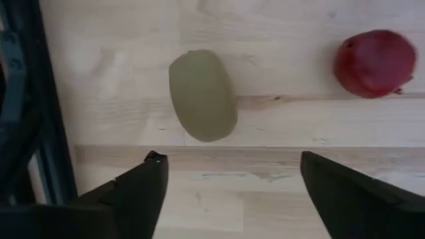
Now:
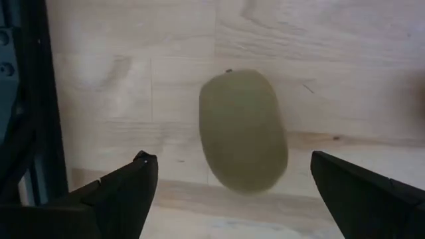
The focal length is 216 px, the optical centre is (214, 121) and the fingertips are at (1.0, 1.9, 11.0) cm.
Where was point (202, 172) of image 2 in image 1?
[180, 136]
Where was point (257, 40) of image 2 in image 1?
[211, 28]
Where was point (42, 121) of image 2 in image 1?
[48, 105]
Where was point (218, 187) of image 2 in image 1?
[192, 147]
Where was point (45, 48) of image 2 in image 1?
[43, 46]
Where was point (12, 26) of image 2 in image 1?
[17, 30]
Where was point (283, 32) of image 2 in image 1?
[229, 20]
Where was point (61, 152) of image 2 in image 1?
[63, 134]
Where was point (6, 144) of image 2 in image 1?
[20, 126]
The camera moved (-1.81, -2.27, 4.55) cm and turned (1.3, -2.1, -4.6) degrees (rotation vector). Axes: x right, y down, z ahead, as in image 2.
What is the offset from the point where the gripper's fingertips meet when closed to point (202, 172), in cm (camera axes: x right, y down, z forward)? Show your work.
Same point in image 1: (180, 136)
Lens distortion: small
Without the rotation = (180, 136) rotated by (-1.3, 2.1, 4.6) degrees = (187, 138)
Disparity in y = 138 − 172 = -34 px
Pixels from centre = 138 − 121 = 17 px
Depth = (focal length × move down − pixels from centre × move ahead) / disparity = (216 × (-2.27) − 17 × 4.55) / (-34) = (-490.32 − 77.35) / (-34) = -567.67 / (-34) = 16.7 cm
Right of the camera = (x − centre x) × depth / focal length = (202 − 214) × 16.7 / 216 = -0.9 cm
Down from the camera = (y − centre y) × depth / focal length = (172 − 121) × 16.7 / 216 = 3.9 cm
From the fingertips = (right, down, depth) − fingertips = (-0.9, 3.9, 16.7) − (1.0, 1.9, 11.0) = (-1.9, 2.0, 5.7) cm
If I closed now, would that point be between the fingertips? no
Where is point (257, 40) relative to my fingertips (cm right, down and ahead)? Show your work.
Same point in image 1: (211, 28)
Lens distortion: small
Without the rotation = (211, 28) rotated by (-1.3, 2.1, 4.6) degrees = (226, 34)
Disparity in x = 226 − 257 = -31 px
Pixels from centre = 226 − 214 = 12 px
Depth = (focal length × move right − pixels from centre × move ahead) / disparity = (216 × (-1.81) − 12 × 4.55) / (-31) = (-390.96 − 54.6) / (-31) = -445.56 / (-31) = 14.4 cm
Right of the camera = (x − centre x) × depth / focal length = (257 − 214) × 14.4 / 216 = 2.9 cm
Down from the camera = (y − centre y) × depth / focal length = (40 − 121) × 14.4 / 216 = -5.4 cm
From the fingertips = (right, down, depth) − fingertips = (2.9, -5.4, 14.4) − (1.0, 1.9, 11.0) = (1.9, -7.3, 3.4) cm
If I closed now, would that point be between the fingertips? no
